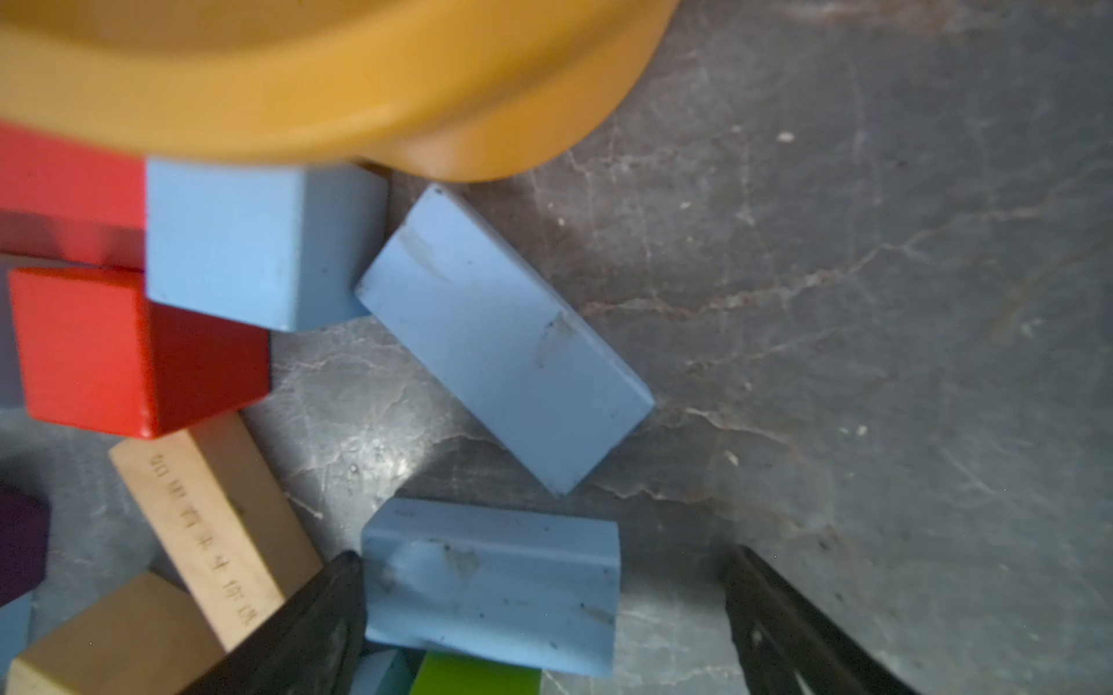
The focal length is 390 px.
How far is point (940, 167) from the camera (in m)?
0.08
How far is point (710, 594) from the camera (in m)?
0.10
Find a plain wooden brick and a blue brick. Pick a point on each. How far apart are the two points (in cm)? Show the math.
Plain wooden brick: at (204, 541), depth: about 9.7 cm
Blue brick: at (491, 596), depth: about 8.8 cm
Difference in the image plane: about 7.3 cm
Depth difference = 9.7 - 8.8 = 0.9 cm
Distance = sqrt(difference in the image plane^2 + depth difference^2) = sqrt(7.3^2 + 0.9^2) = 7.4 cm
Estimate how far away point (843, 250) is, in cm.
8.2
